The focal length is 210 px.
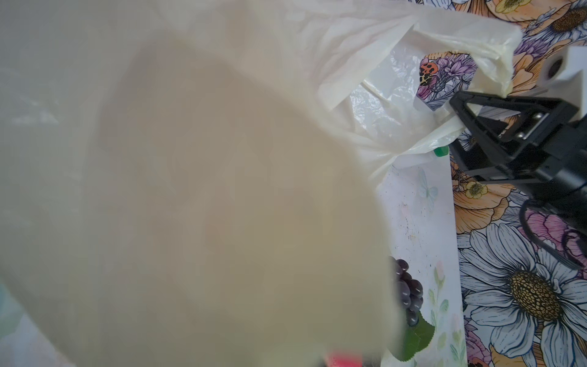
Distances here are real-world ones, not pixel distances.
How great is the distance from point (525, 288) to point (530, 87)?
532mm

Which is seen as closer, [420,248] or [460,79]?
[420,248]

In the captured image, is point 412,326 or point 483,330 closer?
point 412,326

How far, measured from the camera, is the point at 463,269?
65.7 centimetres

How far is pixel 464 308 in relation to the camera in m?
0.628

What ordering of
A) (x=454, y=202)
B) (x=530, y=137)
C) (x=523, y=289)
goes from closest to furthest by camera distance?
(x=530, y=137)
(x=523, y=289)
(x=454, y=202)

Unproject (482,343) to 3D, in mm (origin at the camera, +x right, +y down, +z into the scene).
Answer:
(552, 438, 579)

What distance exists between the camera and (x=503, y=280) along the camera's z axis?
0.579 m

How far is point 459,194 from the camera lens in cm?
72.2

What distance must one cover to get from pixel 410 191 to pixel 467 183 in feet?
1.153

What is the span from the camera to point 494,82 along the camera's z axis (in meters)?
0.200

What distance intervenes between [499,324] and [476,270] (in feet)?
0.420

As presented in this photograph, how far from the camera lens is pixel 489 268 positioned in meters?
0.609

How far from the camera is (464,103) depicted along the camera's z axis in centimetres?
21.5

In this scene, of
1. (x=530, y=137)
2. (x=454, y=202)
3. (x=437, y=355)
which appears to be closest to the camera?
(x=530, y=137)

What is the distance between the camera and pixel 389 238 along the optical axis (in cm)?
44.6

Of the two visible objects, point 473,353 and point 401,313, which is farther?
point 473,353

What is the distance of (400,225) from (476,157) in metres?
0.277

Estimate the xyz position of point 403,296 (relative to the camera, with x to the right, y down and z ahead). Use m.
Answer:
(0.143, 0.136, 0.250)

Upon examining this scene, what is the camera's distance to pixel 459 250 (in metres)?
0.678

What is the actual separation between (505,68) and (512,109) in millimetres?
43

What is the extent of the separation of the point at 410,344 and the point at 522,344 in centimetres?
55.6

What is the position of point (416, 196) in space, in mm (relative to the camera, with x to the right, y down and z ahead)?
(349, 48, 548)
